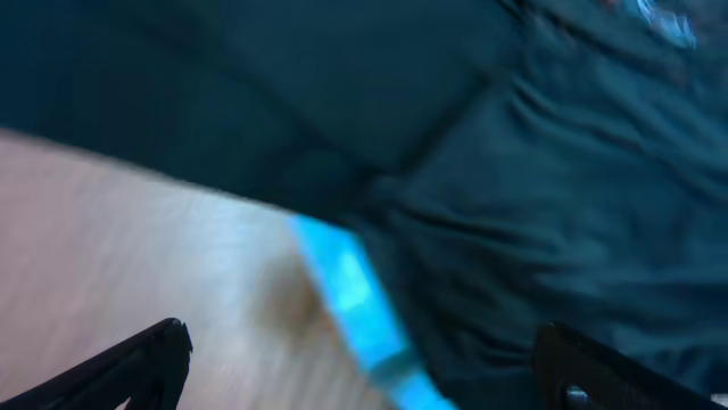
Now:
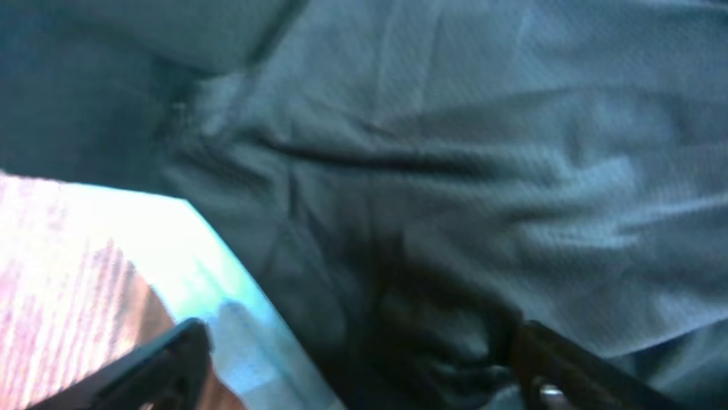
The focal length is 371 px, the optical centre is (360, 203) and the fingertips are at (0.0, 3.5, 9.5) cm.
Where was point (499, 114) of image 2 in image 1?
[526, 210]
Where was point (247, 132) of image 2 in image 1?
[397, 204]
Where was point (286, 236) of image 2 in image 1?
[402, 260]
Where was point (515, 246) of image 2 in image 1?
[530, 285]
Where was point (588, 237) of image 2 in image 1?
[574, 285]
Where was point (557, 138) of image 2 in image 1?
[559, 227]
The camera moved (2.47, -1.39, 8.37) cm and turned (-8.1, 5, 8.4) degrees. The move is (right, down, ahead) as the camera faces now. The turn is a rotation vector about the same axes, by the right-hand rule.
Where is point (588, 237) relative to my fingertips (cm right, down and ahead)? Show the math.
Same point in image 1: (574, 285)
Lens distortion: small
With the camera's turn undone = (574, 285) rotated by (8.1, -5, -8.4) degrees = (535, 201)
Parallax in x = 535 - 588 = -53 px
Pixels from centre = 535 - 360 = 175 px
Depth = (focal length · move right - pixels from centre · move ahead) / parallax = (371 · 2.47 - 175 · 8.37) / (-53) = (916.37 - 1464.75) / (-53) = -548.38 / (-53) = 10.3 cm
Right of the camera = (x - centre x) · depth / focal length = (588 - 360) · 10.3 / 371 = 6.3 cm
Down from the camera = (y - centre y) · depth / focal length = (237 - 203) · 10.3 / 371 = 0.9 cm
Offset = (right, down, depth) - fingertips = (6.3, 0.9, 10.3) - (0.0, 3.5, 9.5) = (6.3, -2.6, 0.8) cm
Between the fingers? no
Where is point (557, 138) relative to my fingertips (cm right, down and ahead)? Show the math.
Same point in image 1: (559, 227)
Lens distortion: small
With the camera's turn undone = (559, 227) rotated by (8.1, -5, -8.4) degrees = (518, 149)
Parallax in x = 518 - 557 = -39 px
Pixels from centre = 518 - 360 = 158 px
Depth = (focal length · move right - pixels from centre · move ahead) / parallax = (371 · 2.47 - 158 · 8.37) / (-39) = (916.37 - 1322.46) / (-39) = -406.09 / (-39) = 10.4 cm
Right of the camera = (x - centre x) · depth / focal length = (557 - 360) · 10.4 / 371 = 5.5 cm
Down from the camera = (y - centre y) · depth / focal length = (138 - 203) · 10.4 / 371 = -1.8 cm
Offset = (right, down, depth) - fingertips = (5.5, -1.8, 10.4) - (0.0, 3.5, 9.5) = (5.5, -5.3, 0.9) cm
Between the fingers? no
